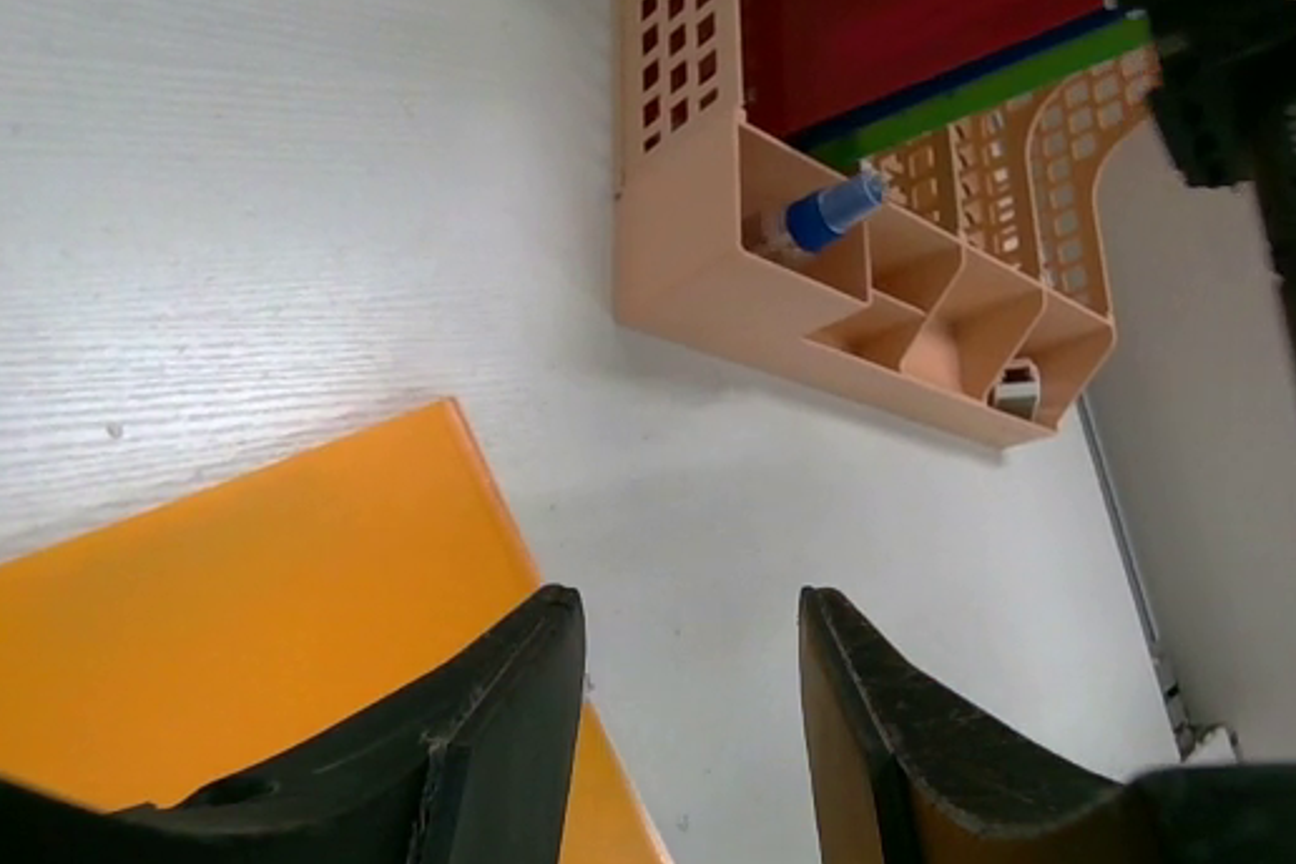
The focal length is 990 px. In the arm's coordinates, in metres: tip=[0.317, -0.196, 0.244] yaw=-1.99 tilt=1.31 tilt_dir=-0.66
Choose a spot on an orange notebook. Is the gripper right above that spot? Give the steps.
Orange notebook: pixel (114, 669)
Going straight down, the gripper lands at: (244, 725)
Error right in the picture ~ -0.039 m
Error up in the picture ~ 0.013 m
Picture right, in the arm's axes = (cos(yaw), sin(yaw)) = (cos(-1.99), sin(-1.99)) = (-0.407, -0.913)
Picture up, in the arm's axes = (-sin(yaw), cos(yaw)) = (0.913, -0.407)
Move = error right * picture right + error up * picture up = -0.039 * (-0.407, -0.913) + 0.013 * (0.913, -0.407) = (0.028, 0.030) m
Target = tip + move = (0.317, -0.196) + (0.028, 0.030) = (0.345, -0.166) m
Length of the move = sqrt(0.028**2 + 0.030**2) = 0.041 m
Lined up (within 0.02 m)? 0.041 >= 0.02, so no
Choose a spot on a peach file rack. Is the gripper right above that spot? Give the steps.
Peach file rack: pixel (975, 275)
Going straight down, the gripper lands at: (244, 725)
Error right in the picture ~ 0.322 m
Error up in the picture ~ 0.257 m
Picture right, in the arm's axes = (cos(yaw), sin(yaw)) = (cos(-1.99), sin(-1.99)) = (-0.407, -0.913)
Picture up, in the arm's axes = (-sin(yaw), cos(yaw)) = (0.913, -0.407)
Move = error right * picture right + error up * picture up = 0.322 * (-0.407, -0.913) + 0.257 * (0.913, -0.407) = (0.104, -0.399) m
Target = tip + move = (0.317, -0.196) + (0.104, -0.399) = (0.421, -0.595) m
Length of the move = sqrt(0.104**2 + (-0.399)**2) = 0.412 m
Lined up (within 0.02 m)? 0.412 >= 0.02, so no
